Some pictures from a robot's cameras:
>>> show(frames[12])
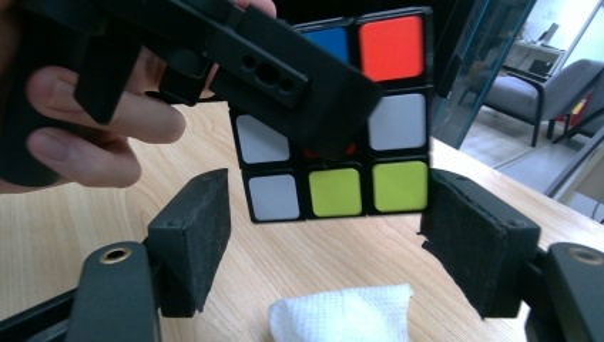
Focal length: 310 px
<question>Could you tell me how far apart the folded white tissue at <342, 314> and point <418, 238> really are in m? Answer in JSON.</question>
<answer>{"estimate_m": 0.13}</answer>
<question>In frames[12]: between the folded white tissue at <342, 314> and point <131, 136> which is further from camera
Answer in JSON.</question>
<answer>{"estimate": "folded white tissue at <342, 314>"}</answer>
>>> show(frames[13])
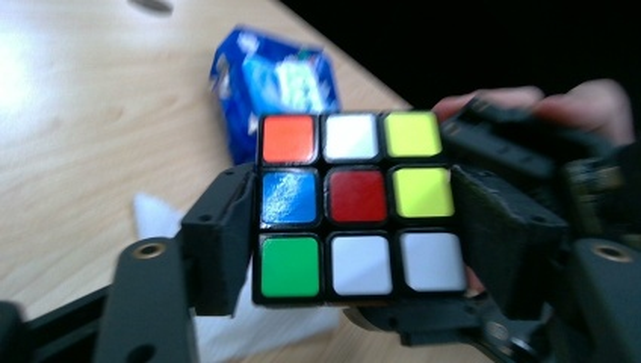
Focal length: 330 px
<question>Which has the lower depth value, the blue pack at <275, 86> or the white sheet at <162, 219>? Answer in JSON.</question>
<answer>{"estimate": "white sheet"}</answer>
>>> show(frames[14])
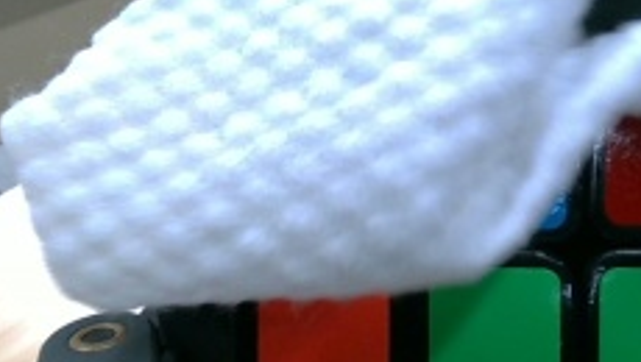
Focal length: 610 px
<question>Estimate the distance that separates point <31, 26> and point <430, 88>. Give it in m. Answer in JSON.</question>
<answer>{"estimate_m": 1.64}</answer>
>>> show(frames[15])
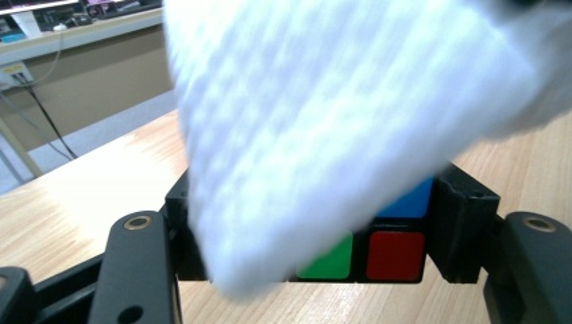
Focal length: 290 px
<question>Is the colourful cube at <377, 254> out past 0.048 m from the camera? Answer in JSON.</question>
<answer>{"estimate": true}</answer>
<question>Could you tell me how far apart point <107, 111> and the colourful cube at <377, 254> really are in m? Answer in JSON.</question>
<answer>{"estimate_m": 1.67}</answer>
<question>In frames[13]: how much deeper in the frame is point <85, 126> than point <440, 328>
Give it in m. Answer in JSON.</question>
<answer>{"estimate_m": 0.13}</answer>
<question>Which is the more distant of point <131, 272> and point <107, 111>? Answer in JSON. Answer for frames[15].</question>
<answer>{"estimate": "point <107, 111>"}</answer>
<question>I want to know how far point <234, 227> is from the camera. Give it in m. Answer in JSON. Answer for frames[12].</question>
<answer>{"estimate_m": 0.26}</answer>
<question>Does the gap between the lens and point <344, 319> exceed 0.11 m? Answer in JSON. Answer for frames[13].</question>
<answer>{"estimate": true}</answer>
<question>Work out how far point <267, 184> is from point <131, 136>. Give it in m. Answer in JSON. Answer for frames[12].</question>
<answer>{"estimate_m": 0.07}</answer>
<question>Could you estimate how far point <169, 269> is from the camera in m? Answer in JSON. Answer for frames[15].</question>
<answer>{"estimate_m": 0.07}</answer>
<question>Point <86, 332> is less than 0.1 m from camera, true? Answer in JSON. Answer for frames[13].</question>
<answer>{"estimate": true}</answer>
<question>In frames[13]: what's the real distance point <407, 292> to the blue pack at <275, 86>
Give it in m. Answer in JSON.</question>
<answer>{"estimate_m": 0.24}</answer>
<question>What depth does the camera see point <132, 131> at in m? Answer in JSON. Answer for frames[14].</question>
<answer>{"estimate_m": 0.08}</answer>
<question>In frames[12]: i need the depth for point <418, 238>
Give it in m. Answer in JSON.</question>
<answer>{"estimate_m": 0.29}</answer>
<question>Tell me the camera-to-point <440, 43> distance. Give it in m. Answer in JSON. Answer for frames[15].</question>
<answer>{"estimate_m": 0.05}</answer>
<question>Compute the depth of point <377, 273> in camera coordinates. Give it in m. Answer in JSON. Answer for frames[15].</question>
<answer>{"estimate_m": 0.10}</answer>
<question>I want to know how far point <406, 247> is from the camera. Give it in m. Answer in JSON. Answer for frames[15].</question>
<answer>{"estimate_m": 0.10}</answer>
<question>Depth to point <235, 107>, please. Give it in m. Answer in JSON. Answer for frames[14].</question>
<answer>{"estimate_m": 0.07}</answer>
